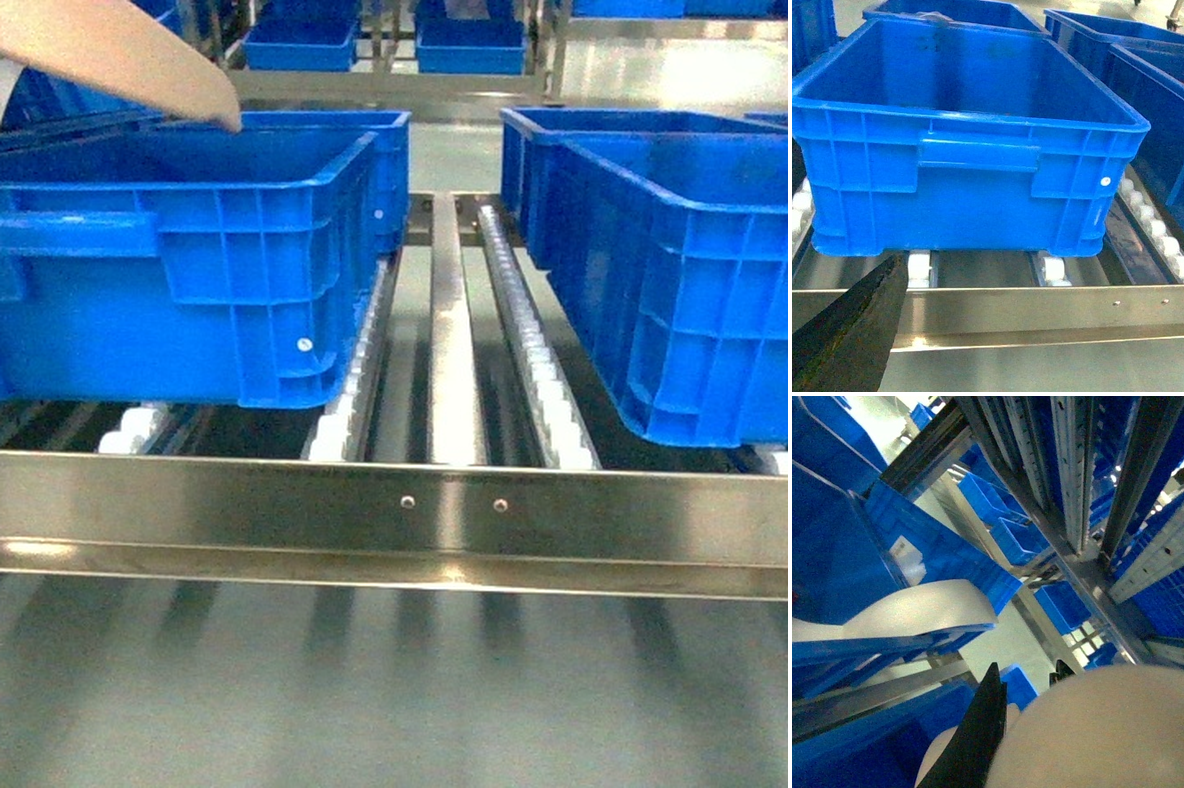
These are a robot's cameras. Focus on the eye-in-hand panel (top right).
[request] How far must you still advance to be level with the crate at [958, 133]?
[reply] 20.2 centimetres
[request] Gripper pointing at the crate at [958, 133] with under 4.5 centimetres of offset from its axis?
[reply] no
